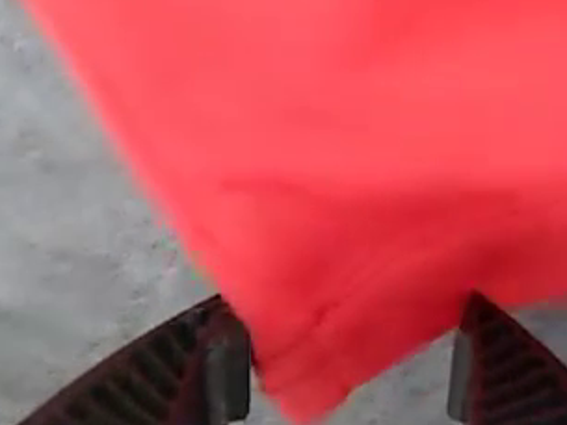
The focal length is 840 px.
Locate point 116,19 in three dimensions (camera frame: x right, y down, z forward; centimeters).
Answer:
(-2.6, -3.0, 12.8)

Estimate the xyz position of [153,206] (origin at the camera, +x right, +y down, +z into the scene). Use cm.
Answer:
(-2.3, -0.1, 14.8)

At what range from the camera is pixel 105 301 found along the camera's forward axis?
16.3cm

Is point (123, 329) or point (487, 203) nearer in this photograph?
point (487, 203)

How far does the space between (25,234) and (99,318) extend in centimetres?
2.2

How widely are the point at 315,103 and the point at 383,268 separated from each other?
0.099 ft

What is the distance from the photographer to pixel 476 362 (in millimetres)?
111

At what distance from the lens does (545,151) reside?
0.400 feet

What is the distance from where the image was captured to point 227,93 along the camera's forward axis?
13.0cm

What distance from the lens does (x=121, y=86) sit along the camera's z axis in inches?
5.29

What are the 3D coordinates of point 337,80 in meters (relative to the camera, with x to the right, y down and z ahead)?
(0.008, -0.020, 0.123)

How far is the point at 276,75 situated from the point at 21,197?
0.186 feet

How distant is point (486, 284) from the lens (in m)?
0.135

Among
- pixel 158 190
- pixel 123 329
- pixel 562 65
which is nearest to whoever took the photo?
pixel 562 65

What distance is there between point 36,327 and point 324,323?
2.49 inches

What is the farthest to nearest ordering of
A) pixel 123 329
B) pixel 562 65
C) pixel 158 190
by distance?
pixel 123 329 → pixel 158 190 → pixel 562 65

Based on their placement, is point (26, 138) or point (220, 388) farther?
point (26, 138)

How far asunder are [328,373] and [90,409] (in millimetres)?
53

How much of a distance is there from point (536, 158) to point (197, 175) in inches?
2.08

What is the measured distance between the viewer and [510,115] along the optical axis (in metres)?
0.121

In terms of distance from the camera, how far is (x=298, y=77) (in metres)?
0.125

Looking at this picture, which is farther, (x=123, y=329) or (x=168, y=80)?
(x=123, y=329)

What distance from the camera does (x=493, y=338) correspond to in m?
0.118
